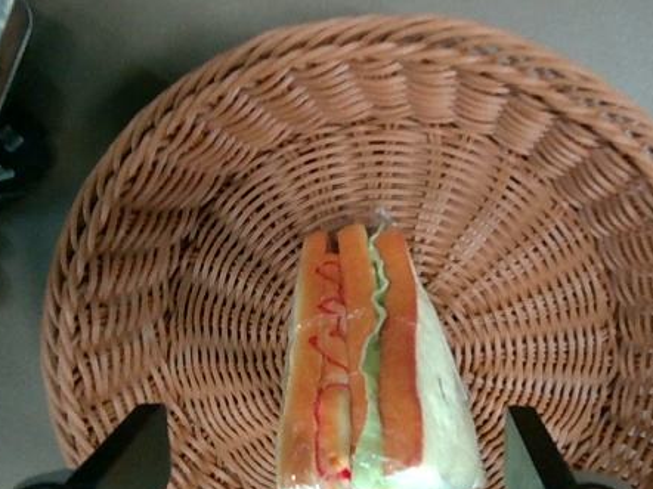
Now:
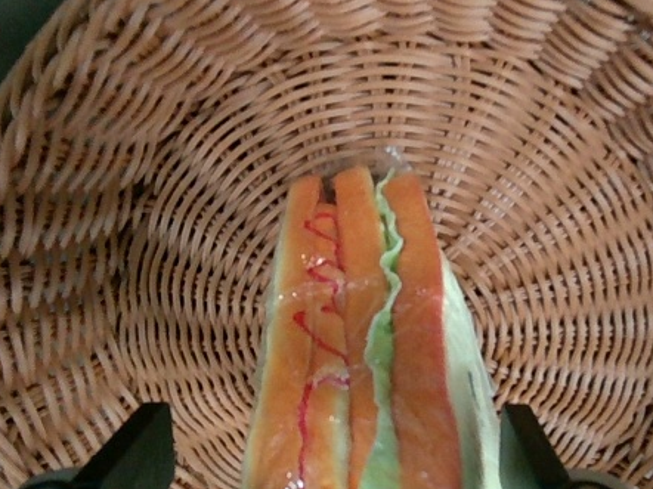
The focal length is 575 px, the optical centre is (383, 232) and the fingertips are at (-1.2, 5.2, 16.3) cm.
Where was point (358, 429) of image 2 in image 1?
[355, 416]
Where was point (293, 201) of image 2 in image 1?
[306, 252]
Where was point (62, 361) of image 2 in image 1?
[127, 381]
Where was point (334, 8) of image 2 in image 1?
[334, 105]
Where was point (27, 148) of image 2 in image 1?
[108, 219]
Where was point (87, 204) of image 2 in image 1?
[147, 257]
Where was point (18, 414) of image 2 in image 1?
[96, 423]
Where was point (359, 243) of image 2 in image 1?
[356, 283]
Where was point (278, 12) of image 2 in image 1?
[291, 110]
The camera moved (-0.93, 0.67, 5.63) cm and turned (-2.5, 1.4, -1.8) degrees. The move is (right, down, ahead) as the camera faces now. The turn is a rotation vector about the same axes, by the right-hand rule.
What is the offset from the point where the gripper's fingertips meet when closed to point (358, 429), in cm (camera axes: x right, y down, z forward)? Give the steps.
Match in image 1: (355, 416)
Lens distortion: small
With the camera's turn undone = (355, 416) rotated by (2.5, -1.4, 1.8) degrees = (336, 388)
Disparity in y = 388 - 429 = -41 px
Pixels from centre = 388 - 232 = 156 px
Depth = (focal length · move down - pixels from centre · move ahead) / disparity = (575 · 0.67 - 156 · 5.63) / (-41) = (385.25 - 878.28) / (-41) = -493.03 / (-41) = 12.0 cm
Right of the camera = (x - centre x) · depth / focal length = (358 - 383) · 12.0 / 575 = -0.5 cm
Down from the camera = (y - centre y) · depth / focal length = (429 - 232) · 12.0 / 575 = 4.1 cm
From the fingertips = (right, down, depth) - fingertips = (-0.5, 4.1, 12.0) - (-1.2, 5.2, 16.3) = (0.7, -1.1, -4.3) cm
Would the fingertips close on that exact spot? maybe
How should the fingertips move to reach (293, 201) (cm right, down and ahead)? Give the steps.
Match in image 1: (306, 252)
Lens distortion: small
With the camera's turn undone = (306, 252) rotated by (2.5, -1.4, 1.8) degrees = (291, 224)
Disparity in y = 224 - 201 = 23 px
Pixels from centre = 224 - 232 = -8 px
Depth = (focal length · move down - pixels from centre · move ahead) / disparity = (575 · 0.67 - (-8) · 5.63) / 23 = (385.25 - (-45.04)) / 23 = 430.29 / 23 = 18.7 cm
Right of the camera = (x - centre x) · depth / focal length = (293 - 383) · 18.7 / 575 = -2.9 cm
Down from the camera = (y - centre y) · depth / focal length = (201 - 232) · 18.7 / 575 = -1.0 cm
From the fingertips = (right, down, depth) - fingertips = (-2.9, -1.0, 18.7) - (-1.2, 5.2, 16.3) = (-1.7, -6.2, 2.4) cm
Would the fingertips close on that exact spot? no
